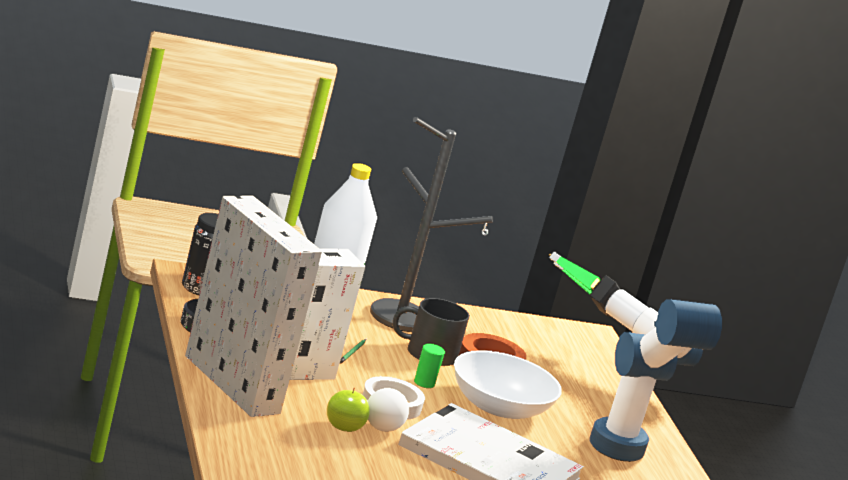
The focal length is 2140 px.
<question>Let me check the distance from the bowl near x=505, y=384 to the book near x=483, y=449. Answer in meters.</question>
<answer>~0.28 meters</answer>
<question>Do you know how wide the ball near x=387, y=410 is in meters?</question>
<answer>~0.06 meters</answer>
